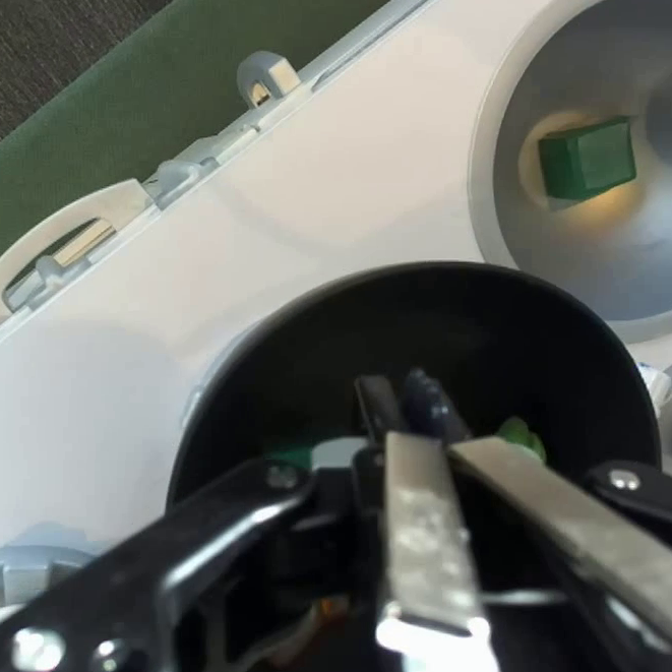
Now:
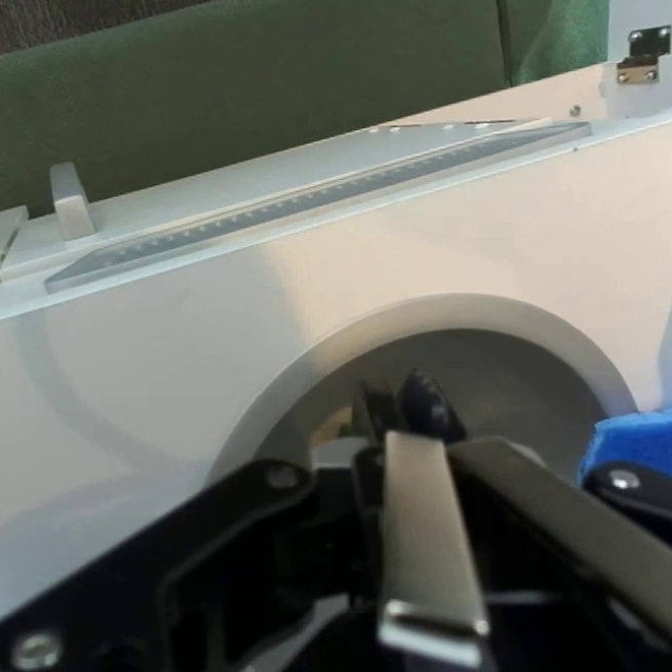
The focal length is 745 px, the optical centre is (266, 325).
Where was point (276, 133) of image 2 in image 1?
[368, 2]
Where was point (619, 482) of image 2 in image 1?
on the gripper
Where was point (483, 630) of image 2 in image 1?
on the gripper
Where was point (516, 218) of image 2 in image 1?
out of view
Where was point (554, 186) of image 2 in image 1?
out of view
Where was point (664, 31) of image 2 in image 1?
out of view
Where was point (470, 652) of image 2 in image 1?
on the gripper
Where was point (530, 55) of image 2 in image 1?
out of view
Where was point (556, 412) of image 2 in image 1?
out of view
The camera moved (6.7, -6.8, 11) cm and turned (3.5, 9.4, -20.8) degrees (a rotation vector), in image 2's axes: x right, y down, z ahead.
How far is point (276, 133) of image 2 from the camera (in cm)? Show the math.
Match in image 1: (368, 2)
Lens distortion: small
Corrected for the turn = (368, 2) rotated by (-3.5, -9.4, 20.8) degrees = (342, 93)
Parallax in x = 342 - 276 = 66 px
Pixels from centre = 342 - 266 = 76 px
Depth = (focal length * move right - pixels from centre * move ahead) / parallax = (745 * 6.7 - 76 * 11) / 66 = (4991.5 - 836) / 66 = 4155.5 / 66 = 63.0 cm
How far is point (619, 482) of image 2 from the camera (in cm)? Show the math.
Match in image 1: it moves with the camera, so can't triangulate
Estimated depth ~ 12.1 cm
